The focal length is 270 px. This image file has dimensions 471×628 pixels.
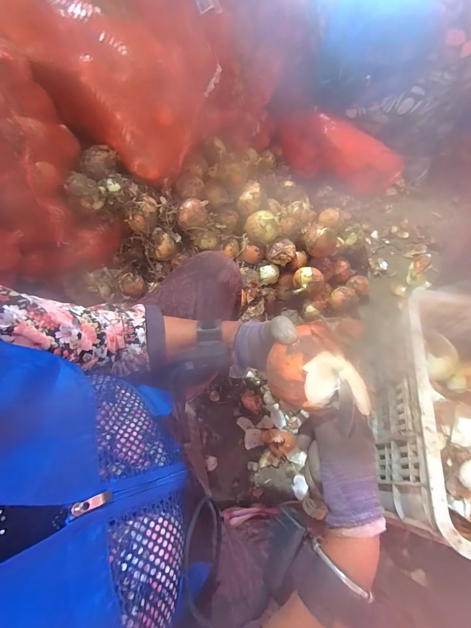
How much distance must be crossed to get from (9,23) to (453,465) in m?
1.17

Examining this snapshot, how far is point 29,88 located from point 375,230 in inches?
44.24

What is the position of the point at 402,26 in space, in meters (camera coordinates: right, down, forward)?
(0.561, -0.970, 0.924)

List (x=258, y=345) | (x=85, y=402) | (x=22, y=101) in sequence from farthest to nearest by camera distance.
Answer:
(x=22, y=101) → (x=258, y=345) → (x=85, y=402)

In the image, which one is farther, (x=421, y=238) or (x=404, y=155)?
(x=404, y=155)

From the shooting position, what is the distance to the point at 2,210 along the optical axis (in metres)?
0.56

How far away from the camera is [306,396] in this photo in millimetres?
284

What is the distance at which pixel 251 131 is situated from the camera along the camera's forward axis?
113.9 centimetres

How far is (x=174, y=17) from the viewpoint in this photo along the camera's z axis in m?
0.60

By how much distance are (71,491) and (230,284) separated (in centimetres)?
34.8

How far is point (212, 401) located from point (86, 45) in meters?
0.85

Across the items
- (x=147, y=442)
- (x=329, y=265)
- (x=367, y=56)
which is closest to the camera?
(x=147, y=442)

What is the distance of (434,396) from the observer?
17.89 inches

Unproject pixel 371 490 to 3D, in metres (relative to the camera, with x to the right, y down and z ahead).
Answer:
(0.131, 0.169, 0.263)

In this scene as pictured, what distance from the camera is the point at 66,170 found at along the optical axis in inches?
24.05

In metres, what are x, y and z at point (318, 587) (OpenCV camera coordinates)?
(0.077, 0.253, 0.253)

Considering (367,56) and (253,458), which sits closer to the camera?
(253,458)

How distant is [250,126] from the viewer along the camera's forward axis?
3.677 ft

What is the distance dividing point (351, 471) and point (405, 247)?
3.372 ft

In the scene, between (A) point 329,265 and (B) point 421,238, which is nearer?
(A) point 329,265

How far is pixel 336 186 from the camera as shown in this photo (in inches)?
48.84

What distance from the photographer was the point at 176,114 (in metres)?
0.66

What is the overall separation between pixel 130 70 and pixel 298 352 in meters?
0.69
